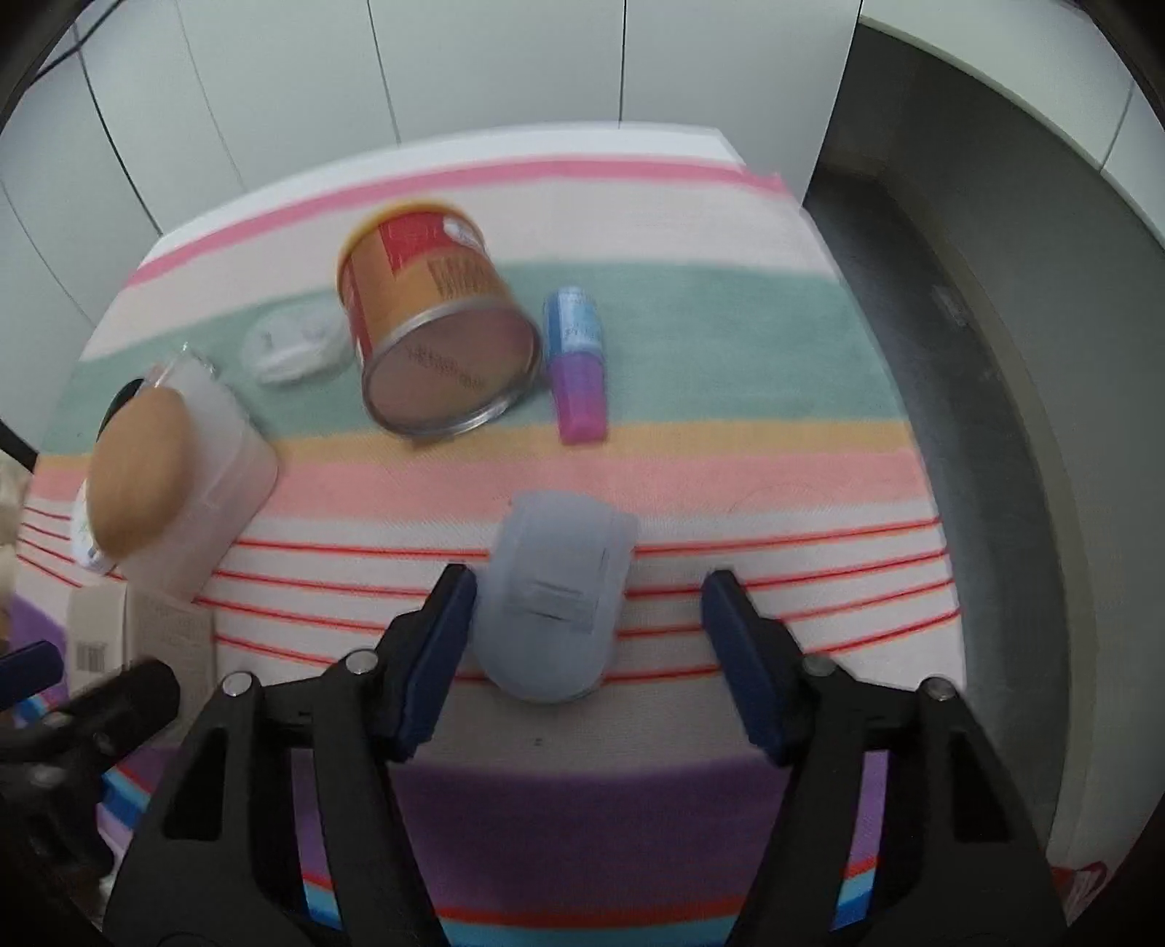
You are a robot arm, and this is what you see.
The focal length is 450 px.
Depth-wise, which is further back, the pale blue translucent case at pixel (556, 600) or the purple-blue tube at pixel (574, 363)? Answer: purple-blue tube
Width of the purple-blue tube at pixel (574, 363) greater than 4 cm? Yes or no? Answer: No
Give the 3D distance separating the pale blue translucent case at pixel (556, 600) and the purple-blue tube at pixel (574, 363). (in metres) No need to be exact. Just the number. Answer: 0.07
